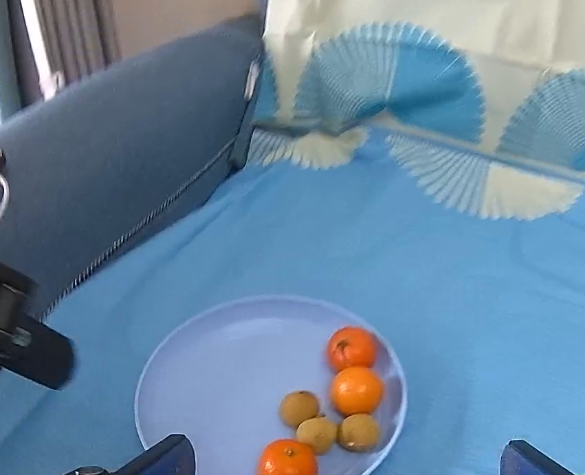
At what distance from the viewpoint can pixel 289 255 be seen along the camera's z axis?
507 millimetres

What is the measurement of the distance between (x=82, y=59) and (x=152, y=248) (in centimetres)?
67.5

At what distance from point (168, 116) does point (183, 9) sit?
512 millimetres

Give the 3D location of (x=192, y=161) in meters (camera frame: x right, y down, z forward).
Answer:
(-0.119, -0.091, 0.599)

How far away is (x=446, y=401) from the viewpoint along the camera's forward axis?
351 mm

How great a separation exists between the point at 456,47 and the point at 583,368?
418 millimetres

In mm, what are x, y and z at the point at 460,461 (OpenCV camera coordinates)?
(112, 148, 307)

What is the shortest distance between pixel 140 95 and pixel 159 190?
114 millimetres

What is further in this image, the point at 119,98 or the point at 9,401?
the point at 119,98

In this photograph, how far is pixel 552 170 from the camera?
1.950 ft

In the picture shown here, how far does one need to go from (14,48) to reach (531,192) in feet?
2.865

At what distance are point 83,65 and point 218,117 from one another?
0.519 meters

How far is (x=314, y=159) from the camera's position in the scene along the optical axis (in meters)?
0.664

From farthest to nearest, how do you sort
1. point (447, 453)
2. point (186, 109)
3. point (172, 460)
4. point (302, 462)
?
point (186, 109) > point (447, 453) > point (302, 462) > point (172, 460)

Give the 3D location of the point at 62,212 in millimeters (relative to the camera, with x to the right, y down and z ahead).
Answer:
(-205, -29, 428)

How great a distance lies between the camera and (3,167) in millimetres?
388

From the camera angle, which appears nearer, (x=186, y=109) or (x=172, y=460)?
(x=172, y=460)

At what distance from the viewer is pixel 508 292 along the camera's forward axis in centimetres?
44.3

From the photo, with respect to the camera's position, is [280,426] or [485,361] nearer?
[280,426]

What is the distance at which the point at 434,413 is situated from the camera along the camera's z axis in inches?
13.56

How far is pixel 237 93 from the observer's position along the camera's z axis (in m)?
0.672

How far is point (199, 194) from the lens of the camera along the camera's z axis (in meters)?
0.613

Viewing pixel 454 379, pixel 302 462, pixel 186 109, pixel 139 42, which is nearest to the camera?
pixel 302 462
